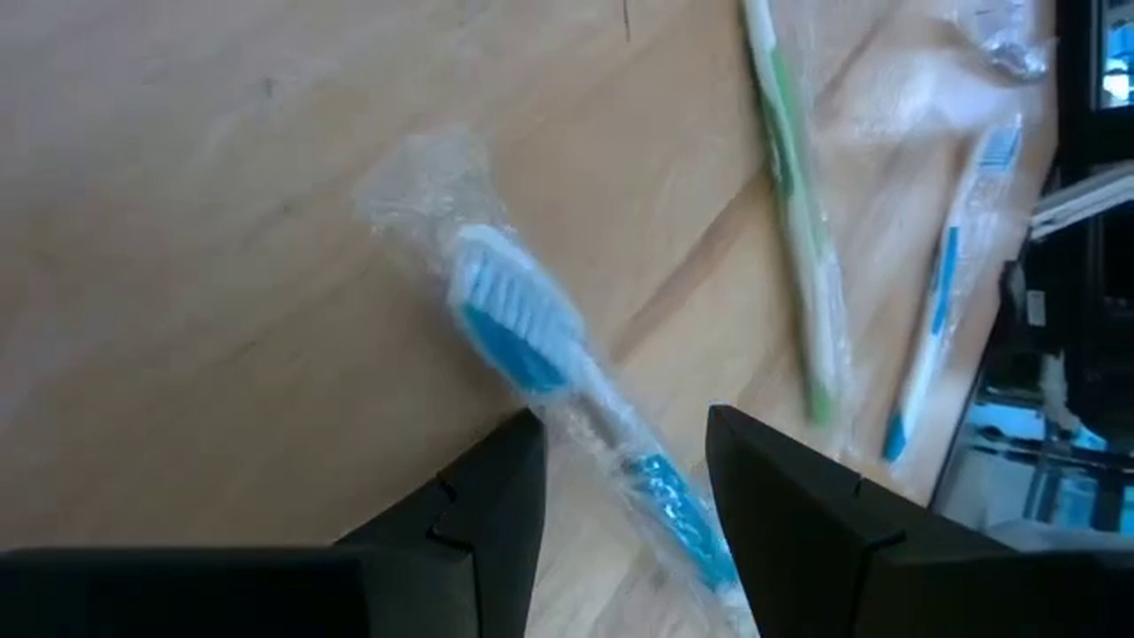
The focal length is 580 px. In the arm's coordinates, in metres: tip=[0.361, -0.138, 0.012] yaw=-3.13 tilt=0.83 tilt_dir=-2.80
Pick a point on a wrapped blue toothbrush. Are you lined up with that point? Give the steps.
Wrapped blue toothbrush: pixel (567, 383)
Going straight down, the gripper lands at: (599, 418)
Offset right in the image ≈ -0.010 m
Offset up in the image ≈ 0.008 m
Image right, in the arm's axes = (cos(yaw), sin(yaw)) = (cos(-3.13), sin(-3.13)) = (-1.000, -0.012)
Image up, in the arm's axes = (-sin(yaw), cos(yaw)) = (0.012, -1.000)
Move = offset right × image right + offset up × image up = -0.010 × (-1.000, -0.012) + 0.008 × (0.012, -1.000) = (0.010, -0.008) m
New position = tip + move = (0.361, -0.138) + (0.010, -0.008) = (0.371, -0.146) m
Distance to move = √(0.010² + (-0.008)²) = 0.013 m
Lined up (within 0.02 m)? 0.013 < 0.02, so yes
